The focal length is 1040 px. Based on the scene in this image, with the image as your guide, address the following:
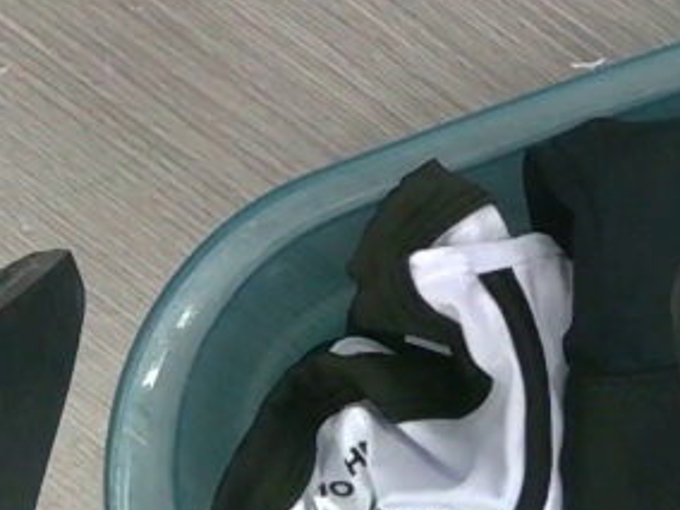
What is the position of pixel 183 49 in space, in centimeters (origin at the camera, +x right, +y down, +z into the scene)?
(-5.3, -7.0, 34.9)

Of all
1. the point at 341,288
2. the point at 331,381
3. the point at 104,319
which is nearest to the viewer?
the point at 331,381

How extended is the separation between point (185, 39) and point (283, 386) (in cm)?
13.4

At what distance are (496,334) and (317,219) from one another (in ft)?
0.176

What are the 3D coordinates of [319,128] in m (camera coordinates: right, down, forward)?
(-0.007, -0.043, 0.349)

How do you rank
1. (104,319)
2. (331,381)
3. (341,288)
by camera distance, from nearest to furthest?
(331,381) → (341,288) → (104,319)

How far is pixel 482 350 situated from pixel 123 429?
3.40 inches

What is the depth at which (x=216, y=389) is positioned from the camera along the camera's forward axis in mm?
268

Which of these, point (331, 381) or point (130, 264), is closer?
point (331, 381)

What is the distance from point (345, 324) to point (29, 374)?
0.189 metres

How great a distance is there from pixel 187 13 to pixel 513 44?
0.113 m

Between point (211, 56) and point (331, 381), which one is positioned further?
point (211, 56)

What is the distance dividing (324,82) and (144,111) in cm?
6.1

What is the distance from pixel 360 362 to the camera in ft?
0.872

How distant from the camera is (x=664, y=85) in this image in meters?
0.269

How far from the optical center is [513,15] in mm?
358

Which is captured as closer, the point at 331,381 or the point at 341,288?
the point at 331,381

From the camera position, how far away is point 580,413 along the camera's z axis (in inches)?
9.49

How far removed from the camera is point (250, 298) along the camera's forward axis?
0.265 meters

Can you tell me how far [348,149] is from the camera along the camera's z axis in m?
0.349

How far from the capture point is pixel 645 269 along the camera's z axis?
0.244 meters

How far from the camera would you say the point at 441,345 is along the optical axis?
26.5 centimetres

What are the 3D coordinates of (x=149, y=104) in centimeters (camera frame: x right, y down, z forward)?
(-6.3, -5.1, 34.6)
